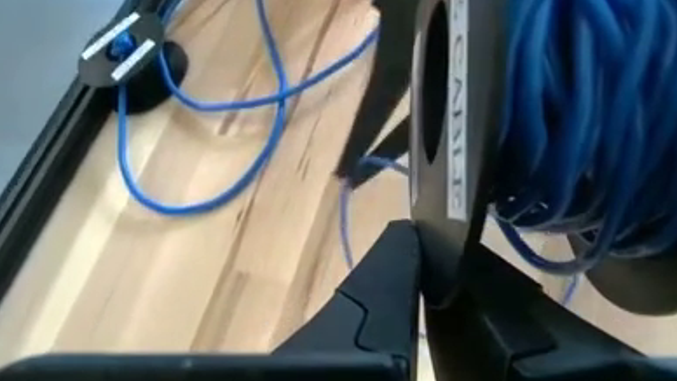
[INFO] the reel at column 615, row 98 distance to camera: 8.3cm
[INFO] camera range to the surface at column 100, row 201: 37.9cm
[INFO] sensor-to-surface at column 222, row 261 distance: 32.9cm
[INFO] the surface at column 369, row 39 depth (from camera): 37.5cm
